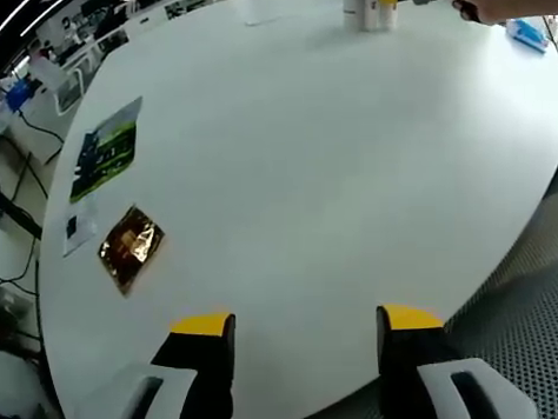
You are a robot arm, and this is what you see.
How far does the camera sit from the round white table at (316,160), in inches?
8 inches.

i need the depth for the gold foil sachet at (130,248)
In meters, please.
0.18 meters.

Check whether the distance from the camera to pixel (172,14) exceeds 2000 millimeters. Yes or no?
Yes.

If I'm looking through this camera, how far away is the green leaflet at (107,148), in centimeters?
26 centimeters.

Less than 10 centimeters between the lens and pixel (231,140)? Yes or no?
No.

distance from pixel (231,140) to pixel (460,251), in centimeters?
21 centimeters.

